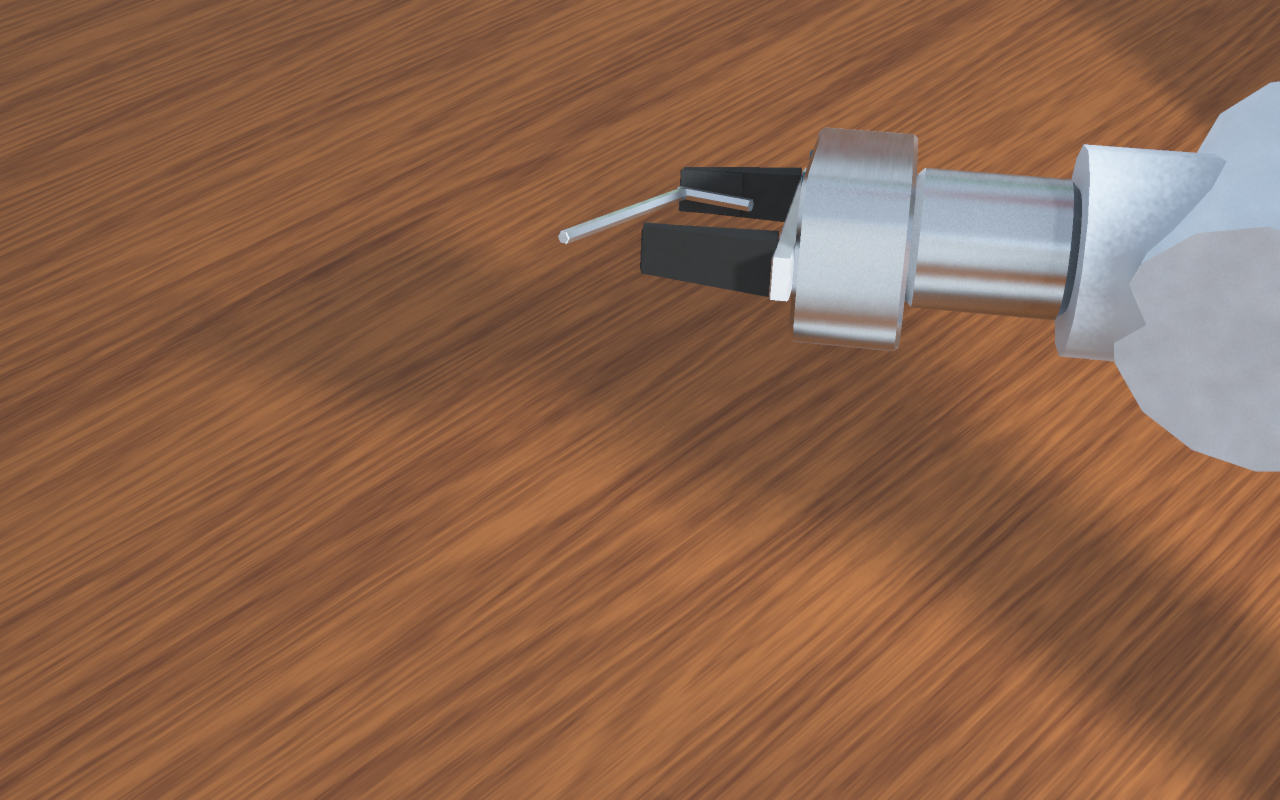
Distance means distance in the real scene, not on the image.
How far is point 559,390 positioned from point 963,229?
1.115 ft

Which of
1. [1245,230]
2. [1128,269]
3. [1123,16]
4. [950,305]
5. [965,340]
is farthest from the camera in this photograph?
[1123,16]

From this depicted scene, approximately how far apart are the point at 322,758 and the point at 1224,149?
0.410 m

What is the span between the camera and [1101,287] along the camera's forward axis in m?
0.463

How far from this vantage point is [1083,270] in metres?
0.461

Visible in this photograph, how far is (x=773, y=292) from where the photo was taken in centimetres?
45.3

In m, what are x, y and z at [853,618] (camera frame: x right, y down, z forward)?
(0.094, 0.096, 0.666)

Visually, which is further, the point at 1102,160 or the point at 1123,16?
the point at 1123,16

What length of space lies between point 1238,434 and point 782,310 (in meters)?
0.376

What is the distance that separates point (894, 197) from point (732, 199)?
0.306ft

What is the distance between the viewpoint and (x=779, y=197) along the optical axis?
1.787 ft

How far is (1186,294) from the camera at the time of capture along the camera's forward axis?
0.452m

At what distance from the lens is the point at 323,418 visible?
76.7 centimetres

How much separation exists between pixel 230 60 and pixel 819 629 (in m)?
0.620

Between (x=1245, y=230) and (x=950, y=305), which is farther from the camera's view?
(x=950, y=305)

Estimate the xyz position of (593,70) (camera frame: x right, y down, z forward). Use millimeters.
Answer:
(-32, -223, 1024)

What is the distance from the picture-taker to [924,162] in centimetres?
93.5

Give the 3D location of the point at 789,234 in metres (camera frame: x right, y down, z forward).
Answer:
(0.047, -0.052, 0.474)

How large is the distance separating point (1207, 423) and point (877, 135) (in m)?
0.145

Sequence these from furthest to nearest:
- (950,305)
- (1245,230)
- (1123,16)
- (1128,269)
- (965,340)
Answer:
(1123,16) → (965,340) → (950,305) → (1128,269) → (1245,230)

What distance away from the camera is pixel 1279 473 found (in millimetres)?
730

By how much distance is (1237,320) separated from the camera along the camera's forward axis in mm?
449
